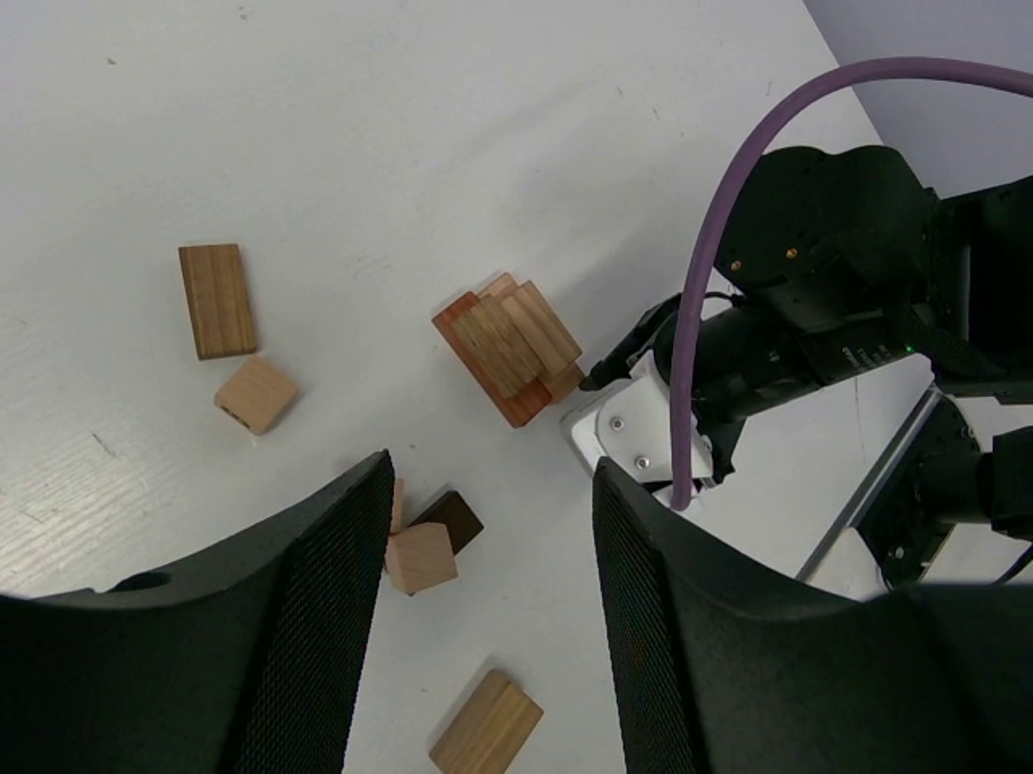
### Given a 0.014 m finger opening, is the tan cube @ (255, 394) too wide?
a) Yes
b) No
a

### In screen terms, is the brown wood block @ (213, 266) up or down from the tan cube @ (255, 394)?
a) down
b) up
b

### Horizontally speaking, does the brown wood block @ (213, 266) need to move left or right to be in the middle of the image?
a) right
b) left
a

